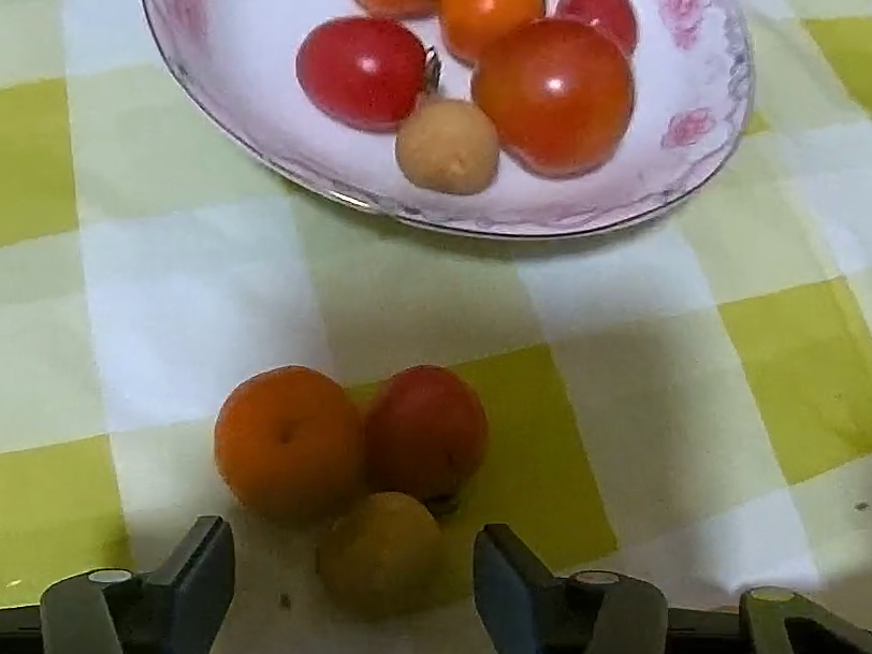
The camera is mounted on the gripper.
| width of the small brown round fruit near (381, 553) | 2.6 cm. |
| closer one (the red tomato near (358, 69), the small brown round fruit near (381, 553)) | The small brown round fruit. |
